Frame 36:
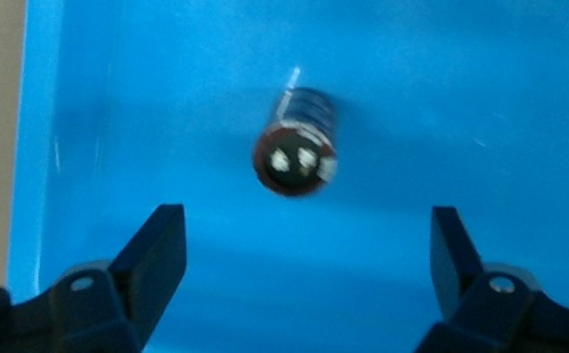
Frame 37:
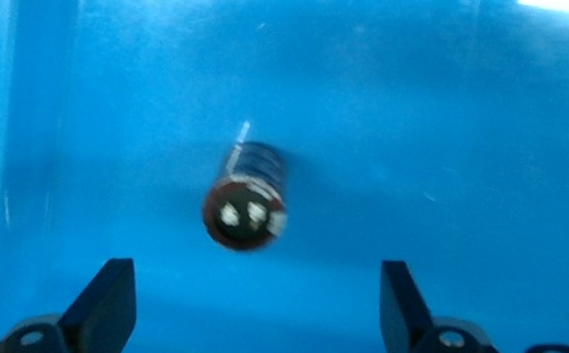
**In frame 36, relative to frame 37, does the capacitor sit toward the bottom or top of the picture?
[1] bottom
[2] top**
2

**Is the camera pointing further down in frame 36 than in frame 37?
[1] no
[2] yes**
2

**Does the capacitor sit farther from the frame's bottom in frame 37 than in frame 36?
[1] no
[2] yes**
1

